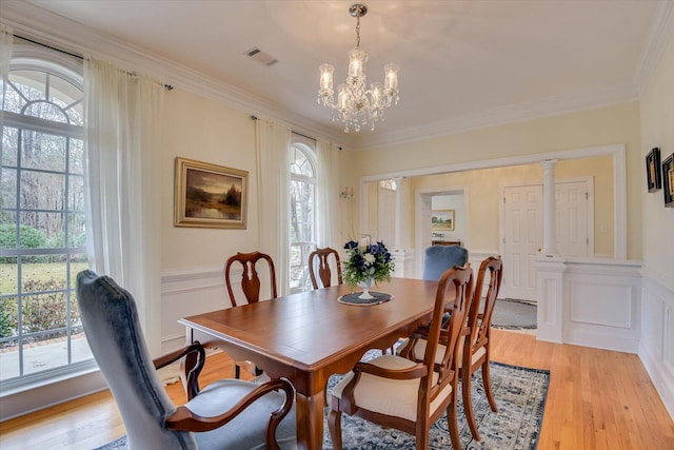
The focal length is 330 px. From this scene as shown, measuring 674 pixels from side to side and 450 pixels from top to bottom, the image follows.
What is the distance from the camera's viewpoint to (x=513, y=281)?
19.0ft

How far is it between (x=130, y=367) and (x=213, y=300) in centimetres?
252

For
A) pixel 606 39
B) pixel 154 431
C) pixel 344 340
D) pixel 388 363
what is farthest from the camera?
pixel 606 39

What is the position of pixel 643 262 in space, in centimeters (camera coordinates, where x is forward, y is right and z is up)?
(320, 301, -37)

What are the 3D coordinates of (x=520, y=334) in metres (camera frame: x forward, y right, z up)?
(3.95, 2.23, -1.33)

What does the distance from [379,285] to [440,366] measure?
1.31 meters

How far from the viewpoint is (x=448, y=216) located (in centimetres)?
802

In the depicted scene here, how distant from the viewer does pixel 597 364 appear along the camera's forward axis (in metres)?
3.07

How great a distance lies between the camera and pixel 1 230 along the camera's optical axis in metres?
2.20

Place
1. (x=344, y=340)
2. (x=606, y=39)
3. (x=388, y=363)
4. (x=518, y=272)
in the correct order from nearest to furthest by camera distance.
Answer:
(x=344, y=340) < (x=388, y=363) < (x=606, y=39) < (x=518, y=272)

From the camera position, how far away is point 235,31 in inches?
97.5

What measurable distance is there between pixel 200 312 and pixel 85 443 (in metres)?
1.36

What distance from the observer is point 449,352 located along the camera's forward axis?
158 cm

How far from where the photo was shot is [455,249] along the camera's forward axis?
328 cm

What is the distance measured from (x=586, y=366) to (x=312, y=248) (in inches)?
127

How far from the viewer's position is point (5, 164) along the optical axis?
221 centimetres

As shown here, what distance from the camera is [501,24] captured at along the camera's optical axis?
7.79 ft

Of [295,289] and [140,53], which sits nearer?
[140,53]

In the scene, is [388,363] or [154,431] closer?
[154,431]

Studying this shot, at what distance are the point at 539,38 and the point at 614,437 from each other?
9.17 ft

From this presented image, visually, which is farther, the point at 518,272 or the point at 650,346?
the point at 518,272

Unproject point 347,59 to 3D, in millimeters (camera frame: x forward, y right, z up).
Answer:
(2881, 88, 1462)

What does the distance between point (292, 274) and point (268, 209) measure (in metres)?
1.03
